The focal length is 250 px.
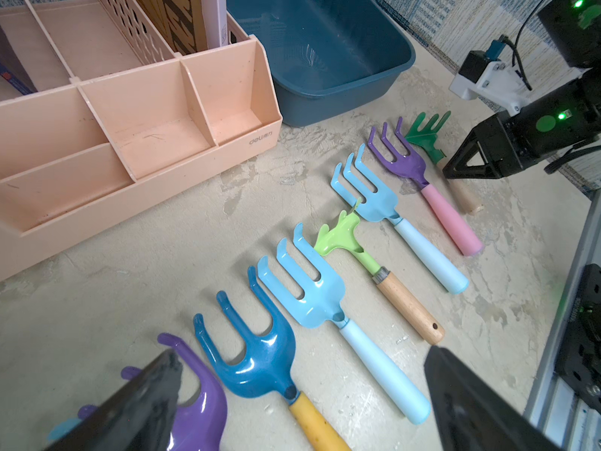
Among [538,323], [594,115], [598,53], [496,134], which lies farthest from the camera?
[538,323]

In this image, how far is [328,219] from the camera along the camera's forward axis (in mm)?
305

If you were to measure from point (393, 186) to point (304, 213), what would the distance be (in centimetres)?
14.1

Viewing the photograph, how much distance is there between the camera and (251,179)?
300 millimetres

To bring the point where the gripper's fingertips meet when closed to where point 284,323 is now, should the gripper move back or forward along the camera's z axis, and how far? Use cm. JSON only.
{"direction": "forward", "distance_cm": 14.9}

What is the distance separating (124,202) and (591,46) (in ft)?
1.362

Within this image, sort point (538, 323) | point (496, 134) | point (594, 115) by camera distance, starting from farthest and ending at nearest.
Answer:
point (538, 323)
point (496, 134)
point (594, 115)

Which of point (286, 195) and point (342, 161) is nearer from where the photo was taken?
point (286, 195)

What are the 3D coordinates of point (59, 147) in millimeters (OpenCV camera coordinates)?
(-195, -59, 210)

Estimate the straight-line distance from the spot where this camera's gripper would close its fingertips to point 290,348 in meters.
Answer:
0.152

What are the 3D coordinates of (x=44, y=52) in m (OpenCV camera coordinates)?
(-0.296, -0.188, 0.296)

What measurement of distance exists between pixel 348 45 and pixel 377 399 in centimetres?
50.2

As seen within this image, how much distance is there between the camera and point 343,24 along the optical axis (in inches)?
17.51

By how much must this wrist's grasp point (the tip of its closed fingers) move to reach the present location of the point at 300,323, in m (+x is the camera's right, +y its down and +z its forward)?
(-0.003, 0.040, 0.150)

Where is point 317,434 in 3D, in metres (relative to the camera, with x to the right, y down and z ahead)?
(0.015, 0.158, 0.208)

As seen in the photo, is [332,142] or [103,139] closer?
[103,139]

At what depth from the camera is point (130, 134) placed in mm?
243

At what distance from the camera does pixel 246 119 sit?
32.0 cm

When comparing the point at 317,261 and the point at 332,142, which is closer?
the point at 317,261

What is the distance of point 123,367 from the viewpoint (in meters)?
0.210

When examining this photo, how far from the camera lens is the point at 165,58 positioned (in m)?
0.250

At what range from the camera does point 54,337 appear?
208 millimetres

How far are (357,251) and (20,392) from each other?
0.299 meters

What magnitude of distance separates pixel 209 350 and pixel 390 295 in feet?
0.610

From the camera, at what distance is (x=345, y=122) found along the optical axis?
0.375 m

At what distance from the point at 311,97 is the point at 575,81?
258 millimetres

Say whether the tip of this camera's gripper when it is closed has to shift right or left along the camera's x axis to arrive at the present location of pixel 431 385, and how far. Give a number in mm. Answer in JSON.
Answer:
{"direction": "right", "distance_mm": 43}
